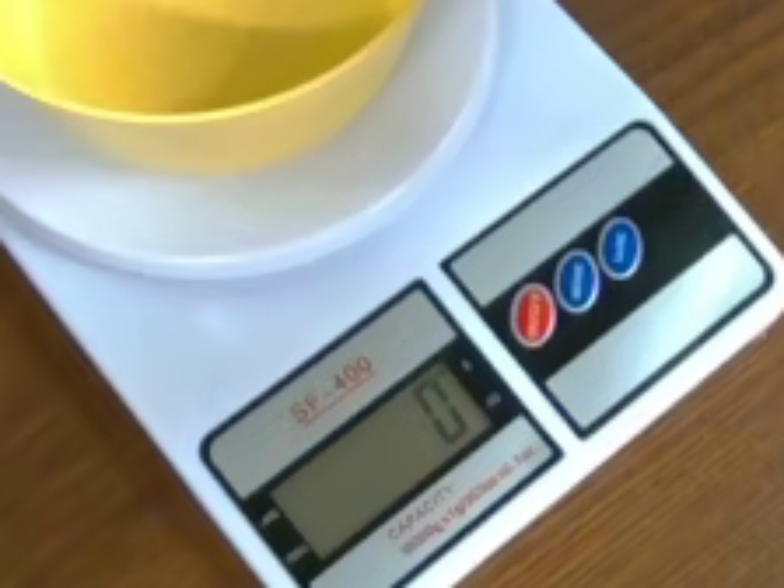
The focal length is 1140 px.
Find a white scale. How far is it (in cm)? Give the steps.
Location: (383, 390)
Endpoints: (106, 377), (562, 12)
Apparent span = sqrt((562 - 106)**2 + (377 - 12)**2) = 584 px
True span ~ 15.1 cm
Depth = focal length * true span / apparent span = 1140 * 15.1 / 584 = 29.5 cm
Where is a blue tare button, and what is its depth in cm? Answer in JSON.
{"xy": [624, 239], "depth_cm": 28.8}
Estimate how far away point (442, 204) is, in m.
0.285
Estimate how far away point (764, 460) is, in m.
0.293
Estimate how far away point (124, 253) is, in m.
0.266
